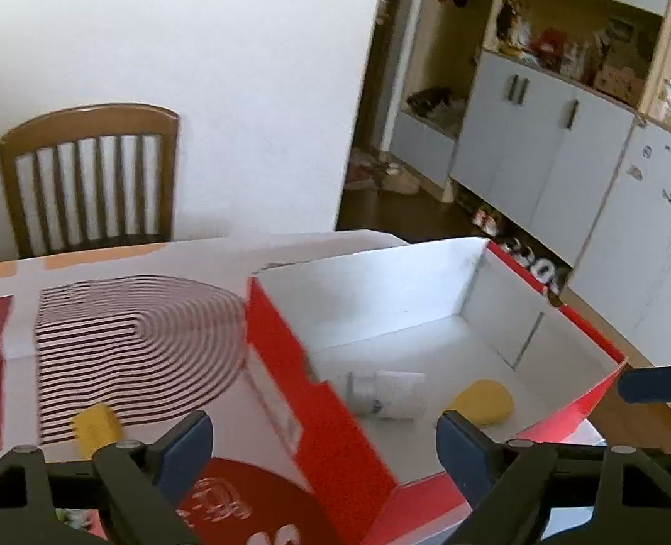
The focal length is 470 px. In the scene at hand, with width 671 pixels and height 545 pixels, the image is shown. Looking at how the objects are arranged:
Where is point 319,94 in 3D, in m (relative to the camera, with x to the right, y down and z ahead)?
(-0.044, -0.501, 1.260)

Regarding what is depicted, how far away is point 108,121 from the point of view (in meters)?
1.00

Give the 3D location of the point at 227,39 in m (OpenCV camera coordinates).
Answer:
(-0.263, -0.587, 1.055)

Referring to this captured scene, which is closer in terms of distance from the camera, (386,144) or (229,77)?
(229,77)

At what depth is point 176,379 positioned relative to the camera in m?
0.40

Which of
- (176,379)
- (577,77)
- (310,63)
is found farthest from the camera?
(577,77)

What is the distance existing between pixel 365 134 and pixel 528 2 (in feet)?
4.89

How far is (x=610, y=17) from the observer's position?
1.86 meters

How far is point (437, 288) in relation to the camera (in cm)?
51.2

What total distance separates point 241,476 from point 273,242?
1.162 feet

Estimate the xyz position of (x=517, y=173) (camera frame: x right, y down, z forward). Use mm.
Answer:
(931, -515, 2255)

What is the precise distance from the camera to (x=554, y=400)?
0.45m

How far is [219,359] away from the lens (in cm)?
43.2

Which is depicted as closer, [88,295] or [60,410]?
[60,410]

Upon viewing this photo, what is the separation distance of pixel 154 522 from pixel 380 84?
10.754 feet

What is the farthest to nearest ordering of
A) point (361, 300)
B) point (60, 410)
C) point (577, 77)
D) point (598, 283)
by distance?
1. point (577, 77)
2. point (598, 283)
3. point (361, 300)
4. point (60, 410)

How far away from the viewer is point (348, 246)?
65.8 centimetres

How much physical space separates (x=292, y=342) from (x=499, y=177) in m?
2.32

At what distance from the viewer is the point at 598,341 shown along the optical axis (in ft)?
1.30

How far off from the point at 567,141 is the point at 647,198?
1.592 feet

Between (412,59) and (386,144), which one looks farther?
(386,144)

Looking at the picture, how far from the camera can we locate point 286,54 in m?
1.15

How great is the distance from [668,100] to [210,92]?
181.3 centimetres
